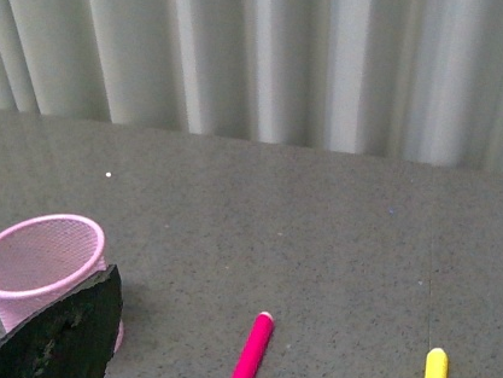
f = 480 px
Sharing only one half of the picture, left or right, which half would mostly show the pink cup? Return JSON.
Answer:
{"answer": "left"}
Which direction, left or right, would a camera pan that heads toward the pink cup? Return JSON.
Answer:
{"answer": "left"}
